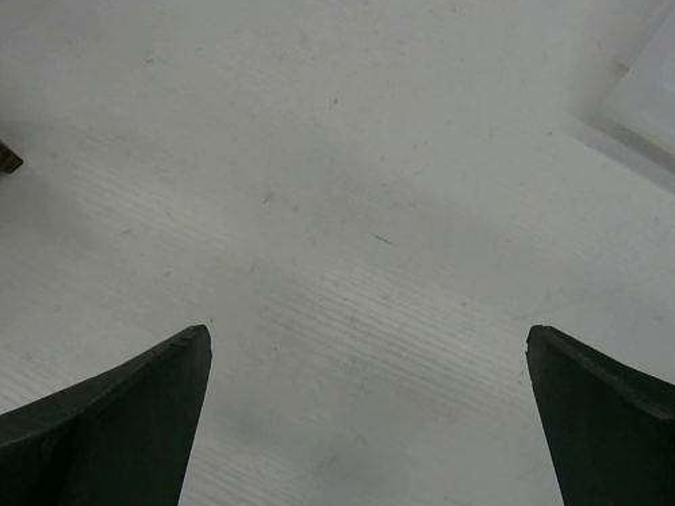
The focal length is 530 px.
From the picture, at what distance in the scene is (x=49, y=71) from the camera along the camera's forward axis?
0.929 feet

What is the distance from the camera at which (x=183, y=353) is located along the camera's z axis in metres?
0.128

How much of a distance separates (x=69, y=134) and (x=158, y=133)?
1.70 inches

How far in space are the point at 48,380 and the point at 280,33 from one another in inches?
8.25

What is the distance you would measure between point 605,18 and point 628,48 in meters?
0.023

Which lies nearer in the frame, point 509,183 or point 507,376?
point 507,376

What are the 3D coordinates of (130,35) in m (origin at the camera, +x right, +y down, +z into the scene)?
(-0.109, -0.115, 0.291)

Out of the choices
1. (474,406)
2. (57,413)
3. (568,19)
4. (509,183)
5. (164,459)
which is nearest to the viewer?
(57,413)

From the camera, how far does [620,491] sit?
9.0 cm

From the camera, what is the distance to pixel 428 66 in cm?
29.5

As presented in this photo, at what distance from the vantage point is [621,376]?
0.098m

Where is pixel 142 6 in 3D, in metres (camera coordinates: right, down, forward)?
(-0.105, -0.133, 0.296)

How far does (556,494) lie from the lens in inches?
9.45

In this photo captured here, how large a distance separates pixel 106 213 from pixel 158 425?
0.584 feet

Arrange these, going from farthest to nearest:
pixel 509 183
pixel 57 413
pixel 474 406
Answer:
1. pixel 509 183
2. pixel 474 406
3. pixel 57 413

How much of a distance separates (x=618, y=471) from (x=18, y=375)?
248 millimetres

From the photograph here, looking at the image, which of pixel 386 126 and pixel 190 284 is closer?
pixel 190 284

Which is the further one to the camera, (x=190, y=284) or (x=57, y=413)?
(x=190, y=284)

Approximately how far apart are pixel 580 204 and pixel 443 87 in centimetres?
9.9

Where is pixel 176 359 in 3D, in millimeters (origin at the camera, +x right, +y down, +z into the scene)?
(-37, 24, 125)

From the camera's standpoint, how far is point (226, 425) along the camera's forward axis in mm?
242

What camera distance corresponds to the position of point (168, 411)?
119 millimetres

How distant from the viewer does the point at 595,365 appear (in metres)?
0.104
